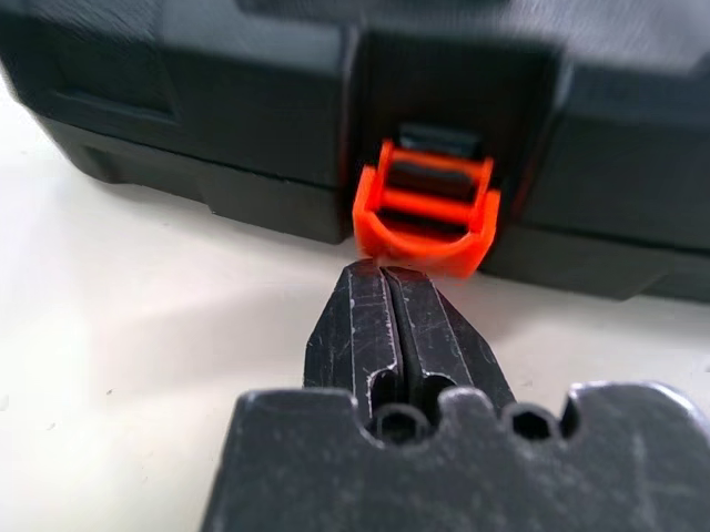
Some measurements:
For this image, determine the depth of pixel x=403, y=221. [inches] ~3.8 in
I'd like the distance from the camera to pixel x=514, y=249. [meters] ~0.102 m
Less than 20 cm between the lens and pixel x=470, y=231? Yes
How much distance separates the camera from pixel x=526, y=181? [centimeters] ~8.7 cm
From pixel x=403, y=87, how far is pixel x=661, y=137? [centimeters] ~4.7 cm
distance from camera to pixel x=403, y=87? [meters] ~0.086 m
